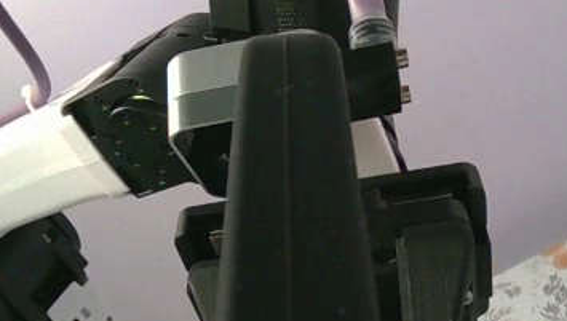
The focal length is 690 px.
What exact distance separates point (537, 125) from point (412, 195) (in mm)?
606

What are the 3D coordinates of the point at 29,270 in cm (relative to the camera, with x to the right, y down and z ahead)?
(-17.6, 7.7, 47.7)

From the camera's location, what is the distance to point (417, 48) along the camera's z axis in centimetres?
74.6

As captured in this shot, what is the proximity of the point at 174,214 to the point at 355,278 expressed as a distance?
79.1 cm

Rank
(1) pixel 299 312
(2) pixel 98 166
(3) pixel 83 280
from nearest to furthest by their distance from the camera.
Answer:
(1) pixel 299 312 < (2) pixel 98 166 < (3) pixel 83 280

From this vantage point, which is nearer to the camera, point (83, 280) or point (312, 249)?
point (312, 249)

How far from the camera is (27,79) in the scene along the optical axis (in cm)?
78.5

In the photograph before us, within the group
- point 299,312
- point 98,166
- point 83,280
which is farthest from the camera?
point 83,280

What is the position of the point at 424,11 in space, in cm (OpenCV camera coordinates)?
(14.8, -15.4, 73.1)

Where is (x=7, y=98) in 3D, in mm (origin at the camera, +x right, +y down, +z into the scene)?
(-311, -69, 794)

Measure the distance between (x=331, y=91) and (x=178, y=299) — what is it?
0.84m

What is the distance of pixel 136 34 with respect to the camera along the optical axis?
749 millimetres

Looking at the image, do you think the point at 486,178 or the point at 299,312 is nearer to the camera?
the point at 299,312

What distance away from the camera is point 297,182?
0.255 ft

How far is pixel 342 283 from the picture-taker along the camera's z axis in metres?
0.07

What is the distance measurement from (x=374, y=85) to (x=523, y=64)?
0.63 metres

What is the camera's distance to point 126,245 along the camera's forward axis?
866mm

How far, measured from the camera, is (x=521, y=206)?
31.94 inches

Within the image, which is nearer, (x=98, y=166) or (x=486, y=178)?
(x=98, y=166)

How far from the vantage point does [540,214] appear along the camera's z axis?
0.81m

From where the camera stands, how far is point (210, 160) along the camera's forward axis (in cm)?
17.3

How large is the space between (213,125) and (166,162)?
15.5cm
